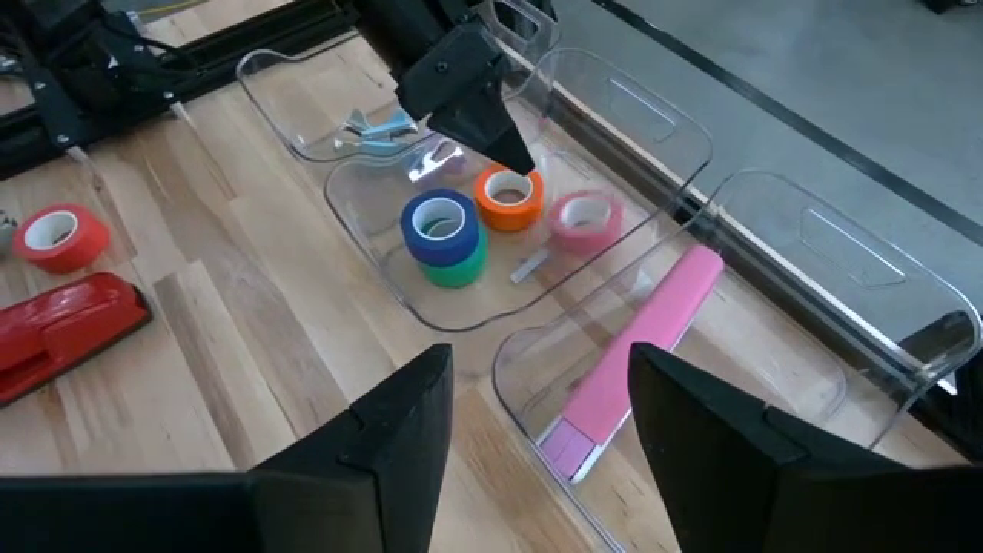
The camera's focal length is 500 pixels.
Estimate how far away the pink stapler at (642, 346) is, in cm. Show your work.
Physical size: about 17.5 cm
Edge pixels: (554, 468), (712, 252)
Size in pixels = sqrt((712 - 554)^2 + (468 - 252)^2) = 268 px
Depth = focal length * physical size / size in pixels = 500 * 17.5 / 268 = 32.6 cm
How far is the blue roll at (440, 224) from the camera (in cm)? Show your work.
Physical size: about 6.4 cm
Edge pixels: (440, 189), (440, 266)
Size in pixels = 266 - 189 = 77 px
Depth = focal length * physical size / size in pixels = 500 * 6.4 / 77 = 41.6 cm
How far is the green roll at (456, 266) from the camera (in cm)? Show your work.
Physical size: about 5.2 cm
Edge pixels: (431, 281), (486, 249)
Size in pixels = sqrt((486 - 431)^2 + (281 - 249)^2) = 64 px
Depth = focal length * physical size / size in pixels = 500 * 5.2 / 64 = 40.6 cm
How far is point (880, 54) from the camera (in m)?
1.865
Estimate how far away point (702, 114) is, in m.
1.721
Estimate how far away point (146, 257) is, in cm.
45.1
